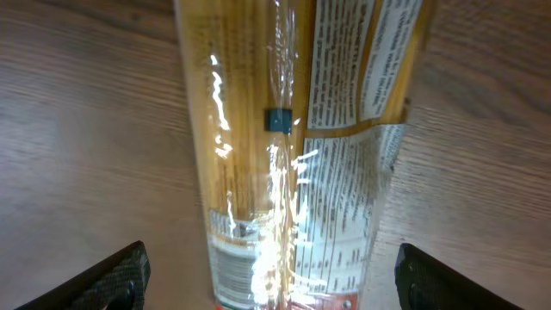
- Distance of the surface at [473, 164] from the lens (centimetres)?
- 13.5 centimetres
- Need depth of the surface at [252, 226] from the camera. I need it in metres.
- 0.109 metres
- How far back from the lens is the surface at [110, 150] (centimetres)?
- 14.2 centimetres
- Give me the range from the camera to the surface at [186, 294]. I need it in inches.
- 7.5 inches
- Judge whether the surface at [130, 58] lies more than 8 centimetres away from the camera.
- Yes
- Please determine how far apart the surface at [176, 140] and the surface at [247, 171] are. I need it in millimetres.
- 54 millimetres
